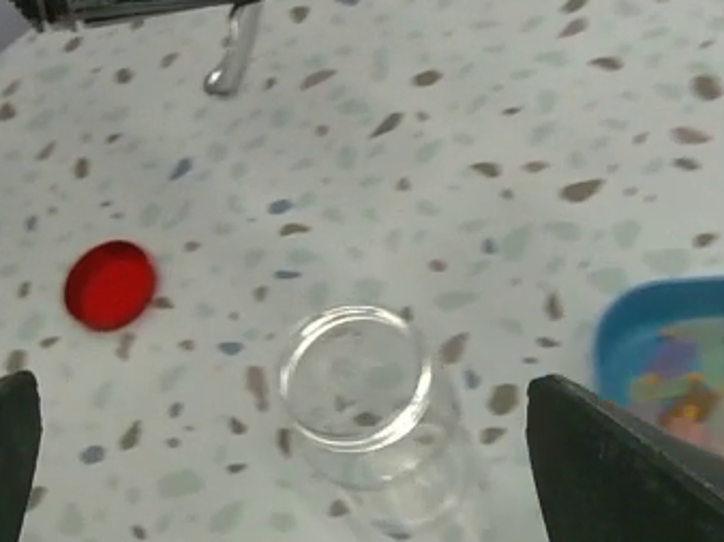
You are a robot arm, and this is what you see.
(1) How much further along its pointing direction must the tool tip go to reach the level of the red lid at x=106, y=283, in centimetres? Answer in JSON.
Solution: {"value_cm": 28.4}
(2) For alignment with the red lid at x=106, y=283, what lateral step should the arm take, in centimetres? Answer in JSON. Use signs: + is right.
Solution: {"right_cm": -12.1}
